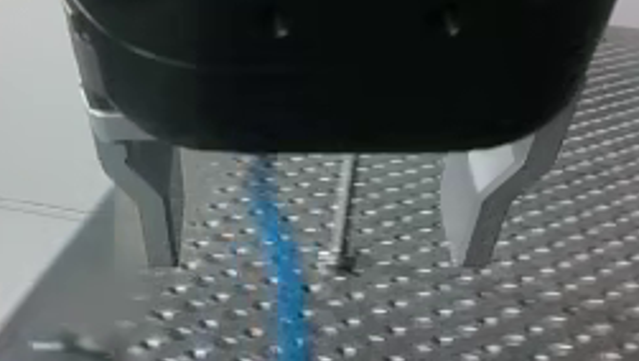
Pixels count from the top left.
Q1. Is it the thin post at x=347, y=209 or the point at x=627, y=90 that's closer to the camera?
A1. The thin post at x=347, y=209.

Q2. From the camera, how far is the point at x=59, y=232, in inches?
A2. 62.3 in.

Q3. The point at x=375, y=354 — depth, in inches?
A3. 12.8 in.

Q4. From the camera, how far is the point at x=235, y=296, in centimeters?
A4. 34.9 cm.

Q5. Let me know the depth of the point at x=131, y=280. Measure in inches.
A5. 13.7 in.

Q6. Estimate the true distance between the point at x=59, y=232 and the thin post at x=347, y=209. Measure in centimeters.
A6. 133.4 cm.

